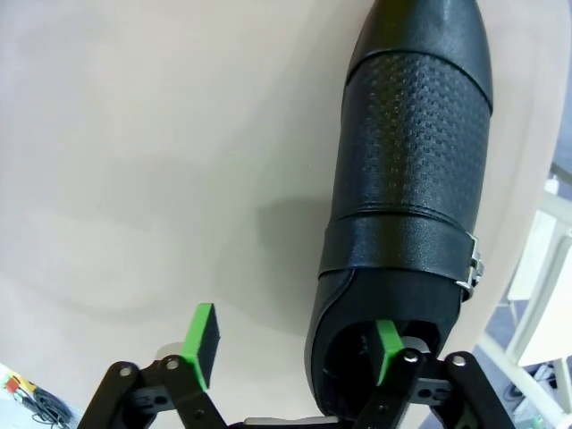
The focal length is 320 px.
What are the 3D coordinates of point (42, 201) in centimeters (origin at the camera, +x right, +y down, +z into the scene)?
(-21.4, -1.8, 22.8)

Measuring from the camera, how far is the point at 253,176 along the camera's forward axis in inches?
7.90

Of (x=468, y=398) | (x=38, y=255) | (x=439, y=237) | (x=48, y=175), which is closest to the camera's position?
(x=468, y=398)

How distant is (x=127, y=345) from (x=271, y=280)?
181 millimetres

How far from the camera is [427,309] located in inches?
4.55

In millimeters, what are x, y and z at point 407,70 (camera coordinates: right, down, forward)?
(54, -67, 126)

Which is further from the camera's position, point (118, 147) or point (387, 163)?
point (118, 147)

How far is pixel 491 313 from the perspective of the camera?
22.5 centimetres

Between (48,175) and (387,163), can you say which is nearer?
(387,163)

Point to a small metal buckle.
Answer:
[471,264]

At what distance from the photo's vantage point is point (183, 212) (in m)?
0.22

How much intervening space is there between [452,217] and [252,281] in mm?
152

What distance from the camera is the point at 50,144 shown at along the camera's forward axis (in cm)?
20.5

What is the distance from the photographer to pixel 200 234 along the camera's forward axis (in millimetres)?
222

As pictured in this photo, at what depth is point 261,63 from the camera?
171 millimetres

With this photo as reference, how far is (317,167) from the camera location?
7.62 inches

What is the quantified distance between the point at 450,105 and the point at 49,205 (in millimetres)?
300

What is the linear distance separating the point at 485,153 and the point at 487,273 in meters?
0.11
